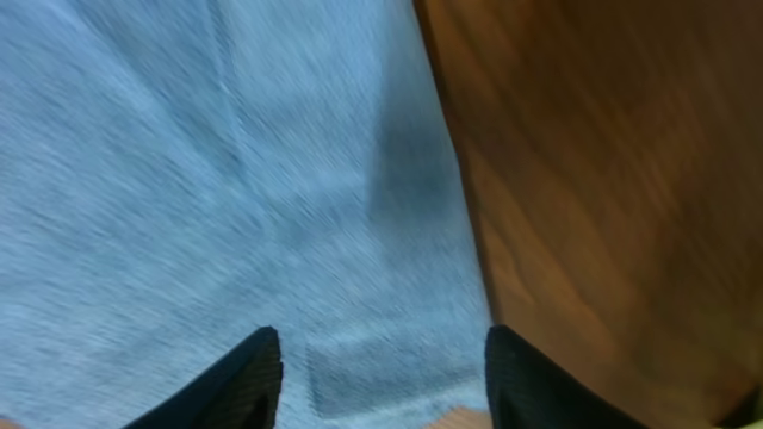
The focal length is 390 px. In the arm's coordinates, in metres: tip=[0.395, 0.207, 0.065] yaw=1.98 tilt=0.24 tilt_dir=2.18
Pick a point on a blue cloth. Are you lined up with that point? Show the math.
Blue cloth: at (231, 198)
Going straight down, the gripper lands at: (338, 232)
Error right in the picture ≈ -0.039 m
Error up in the picture ≈ 0.018 m
Picture right, in the arm's axes = (cos(yaw), sin(yaw)) = (cos(1.98), sin(1.98)) = (-0.398, 0.917)
Picture up, in the arm's axes = (-sin(yaw), cos(yaw)) = (-0.917, -0.398)
Move = error right · picture right + error up · picture up = -0.039 · (-0.398, 0.917) + 0.018 · (-0.917, -0.398) = (-0.001, -0.043) m
Goal = tip + move = (0.395, 0.207) + (-0.001, -0.043) = (0.394, 0.164) m
Distance to move = √((-0.001)² + (-0.043)²) = 0.043 m
Lined up (within 0.02 m)? 0.043 ≥ 0.02, so no
